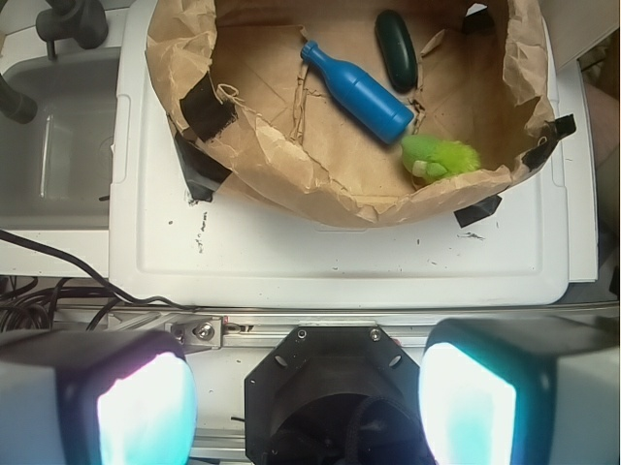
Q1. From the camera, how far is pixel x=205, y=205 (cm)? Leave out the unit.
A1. 28.3

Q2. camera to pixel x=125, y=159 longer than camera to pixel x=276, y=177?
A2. Yes

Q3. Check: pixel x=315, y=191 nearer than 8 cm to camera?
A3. No

